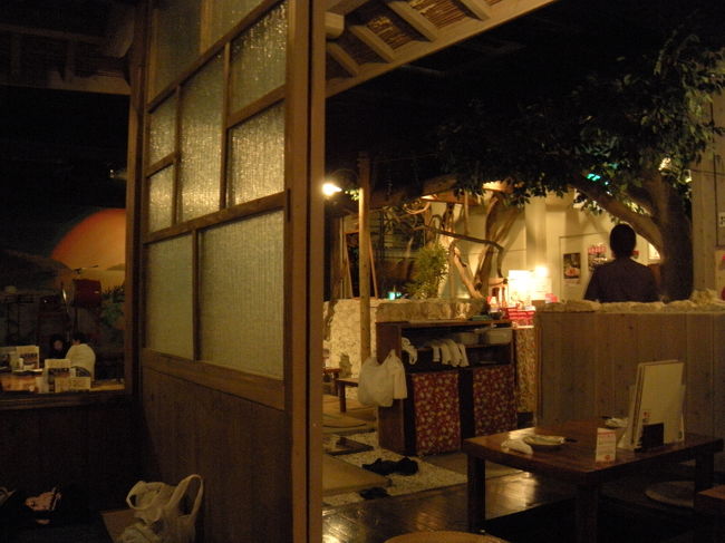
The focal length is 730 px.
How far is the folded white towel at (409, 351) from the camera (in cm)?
530.0
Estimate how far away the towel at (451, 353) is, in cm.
550.0
